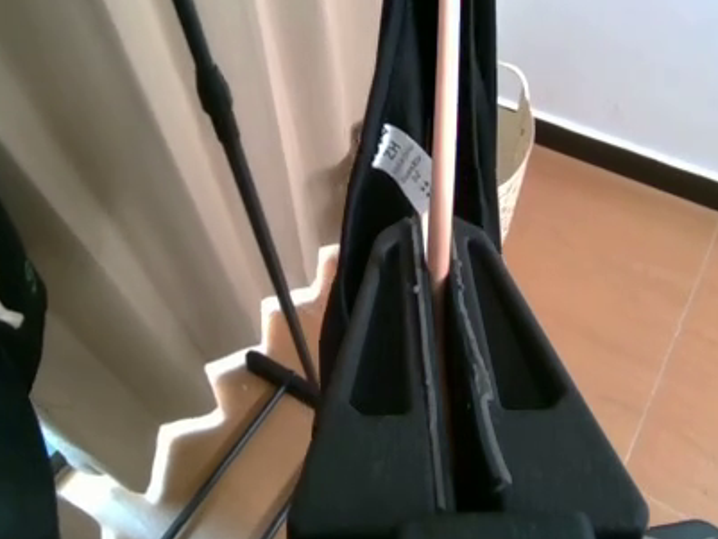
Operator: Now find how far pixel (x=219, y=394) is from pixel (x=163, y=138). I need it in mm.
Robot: approx. 654 millimetres
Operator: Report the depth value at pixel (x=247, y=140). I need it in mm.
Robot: approx. 991 millimetres
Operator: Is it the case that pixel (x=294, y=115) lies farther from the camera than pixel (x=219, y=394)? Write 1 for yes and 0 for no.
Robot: 0
